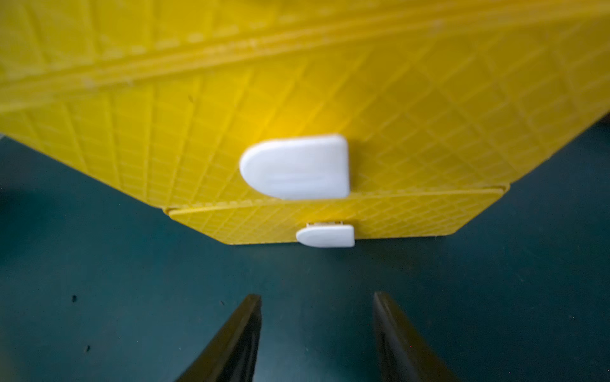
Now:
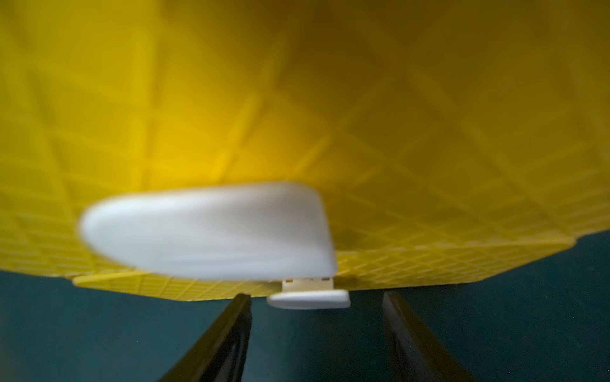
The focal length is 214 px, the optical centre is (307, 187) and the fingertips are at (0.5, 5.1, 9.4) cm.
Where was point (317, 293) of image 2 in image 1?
[332, 228]
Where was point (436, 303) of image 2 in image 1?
[421, 258]
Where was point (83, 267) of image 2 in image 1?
[186, 199]
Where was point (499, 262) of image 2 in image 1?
[459, 211]
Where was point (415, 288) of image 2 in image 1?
[404, 239]
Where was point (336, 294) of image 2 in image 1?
[345, 229]
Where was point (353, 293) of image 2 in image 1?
[356, 239]
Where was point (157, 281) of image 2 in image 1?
[222, 218]
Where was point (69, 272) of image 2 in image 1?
[173, 204]
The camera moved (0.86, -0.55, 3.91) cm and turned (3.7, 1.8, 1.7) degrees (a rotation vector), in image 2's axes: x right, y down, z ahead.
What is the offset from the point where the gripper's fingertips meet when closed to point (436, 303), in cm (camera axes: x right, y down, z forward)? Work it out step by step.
In image 1: (421, 258)
Lens distortion: small
Corrected for the turn = (421, 258) rotated by (-3.7, -1.8, -1.7) degrees = (417, 269)
Shift in y = 269 - 303 = -34 px
Pixels from centre = 269 - 187 = 82 px
Depth = (focal length · move down - pixels from centre · move ahead) / shift = (214 · (-0.55) - 82 · 3.91) / (-34) = (-117.7 - 320.62) / (-34) = -438.32 / (-34) = 12.9 cm
Right of the camera ≈ 7.7 cm
Down from the camera ≈ 6.5 cm
From the fingertips = (right, down, depth) - fingertips = (7.7, 6.5, 12.9) - (0.5, 5.1, 9.4) = (7.2, 1.4, 3.5) cm
Between the fingers? no
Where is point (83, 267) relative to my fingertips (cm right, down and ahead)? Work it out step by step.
In image 1: (186, 199)
Lens distortion: small
Corrected for the turn = (186, 199) rotated by (-3.7, -1.8, -1.7) degrees = (177, 217)
Shift in x = 177 - 83 = 94 px
Pixels from centre = 177 - 307 = -130 px
Depth = (focal length · move right - pixels from centre · move ahead) / shift = (214 · 0.86 - (-130) · 3.91) / 94 = (184.04 - (-508.3)) / 94 = 692.34 / 94 = 7.4 cm
Right of the camera ≈ -7.8 cm
Down from the camera ≈ 2.6 cm
From the fingertips = (right, down, depth) - fingertips = (-7.8, 2.6, 7.4) - (0.5, 5.1, 9.4) = (-8.3, -2.5, -2.0) cm
Between the fingers? no
